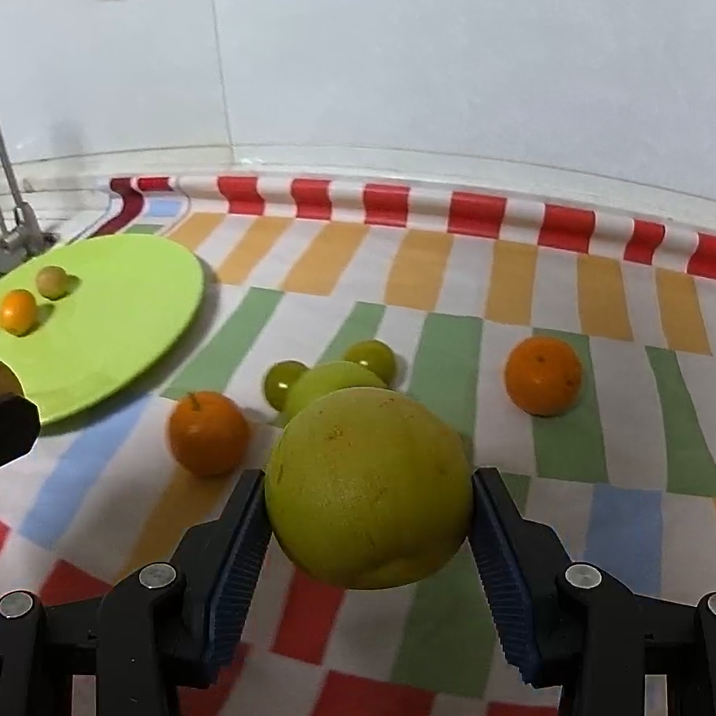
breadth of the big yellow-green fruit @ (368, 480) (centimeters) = 4.4
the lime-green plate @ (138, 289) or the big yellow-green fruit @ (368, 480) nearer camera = big yellow-green fruit
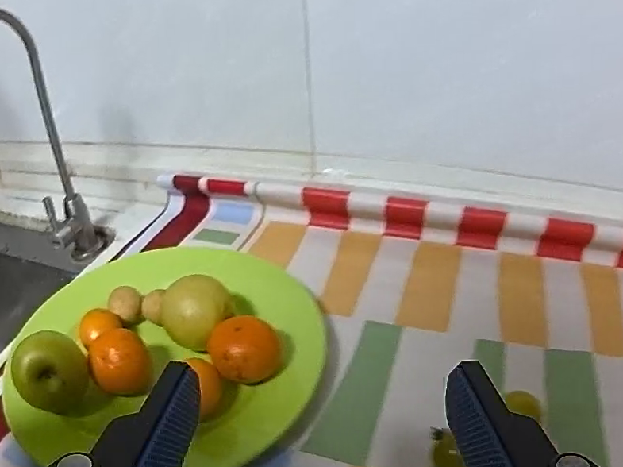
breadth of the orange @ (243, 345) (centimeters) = 4.1
